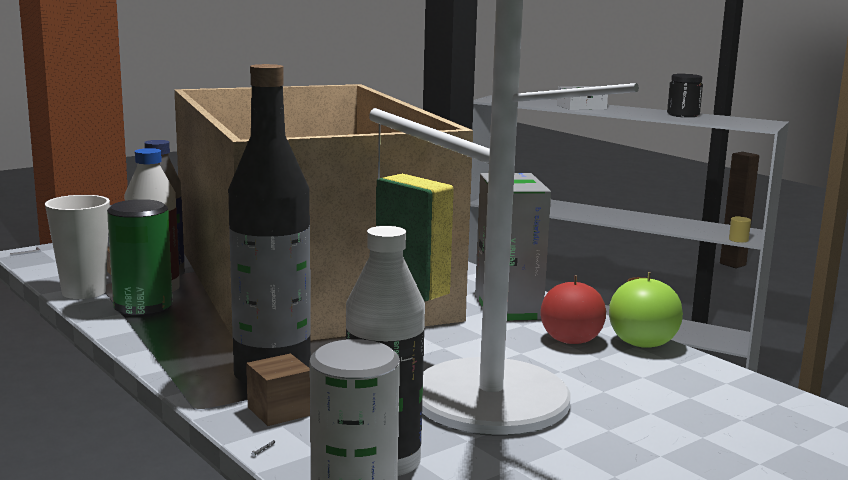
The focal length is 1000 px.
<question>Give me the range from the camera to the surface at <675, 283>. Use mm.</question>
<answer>3808 mm</answer>
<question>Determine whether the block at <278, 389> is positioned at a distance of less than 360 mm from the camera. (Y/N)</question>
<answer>N</answer>
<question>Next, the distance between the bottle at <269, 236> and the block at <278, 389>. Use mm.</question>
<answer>141 mm</answer>
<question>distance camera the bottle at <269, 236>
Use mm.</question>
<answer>919 mm</answer>
